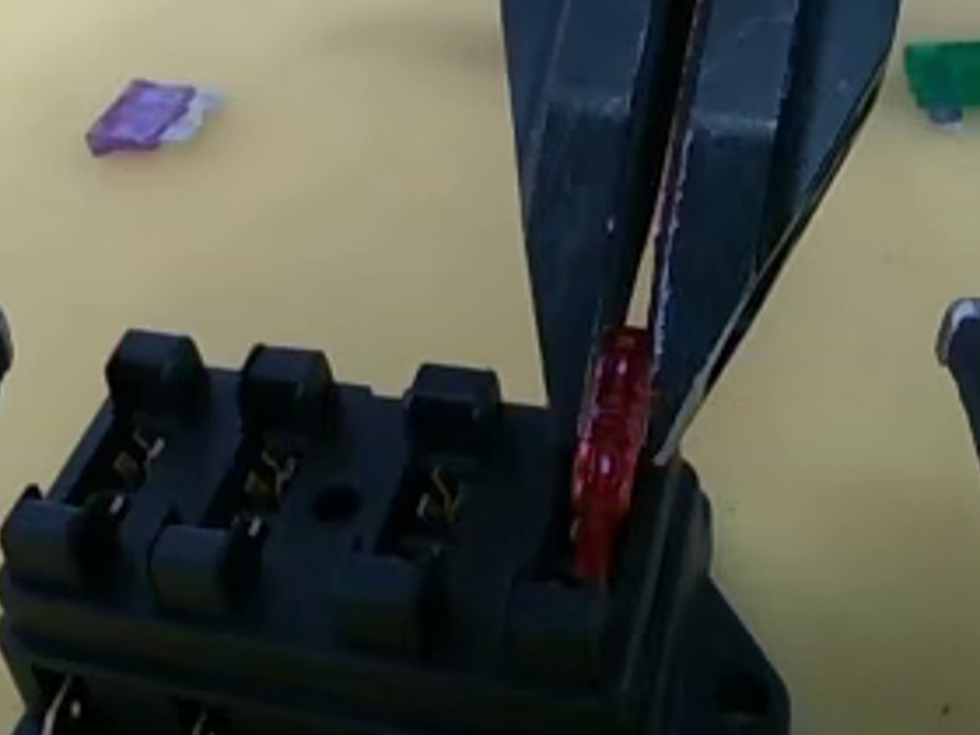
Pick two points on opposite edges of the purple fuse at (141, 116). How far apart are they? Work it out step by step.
True span: about 2.1 cm
Endpoints: (97, 121), (215, 110)
Span in pixels = sqrt((215 - 97)^2 + (121 - 110)^2) = 119 px
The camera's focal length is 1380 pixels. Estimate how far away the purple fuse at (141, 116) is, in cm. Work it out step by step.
Distance from the camera = focal length * true span / span in pixels = 1380 * 2.1 / 119 = 24.4 cm
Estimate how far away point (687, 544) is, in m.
0.132
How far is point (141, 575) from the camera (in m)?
0.131
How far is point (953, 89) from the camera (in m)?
0.211
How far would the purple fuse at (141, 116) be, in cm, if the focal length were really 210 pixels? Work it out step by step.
Distance from the camera = focal length * true span / span in pixels = 210 * 2.1 / 119 = 3.7 cm
